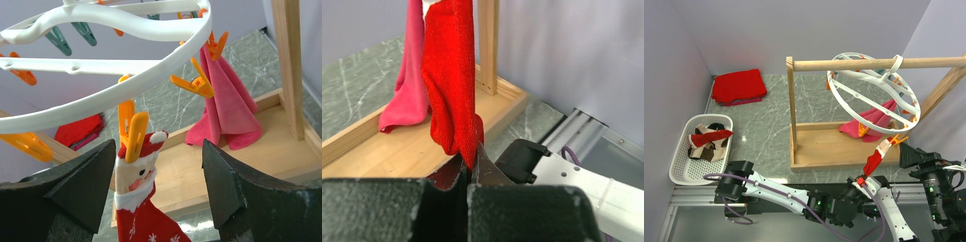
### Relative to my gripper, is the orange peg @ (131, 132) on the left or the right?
left

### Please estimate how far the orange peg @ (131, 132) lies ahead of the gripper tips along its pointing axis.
about 1.3 centimeters

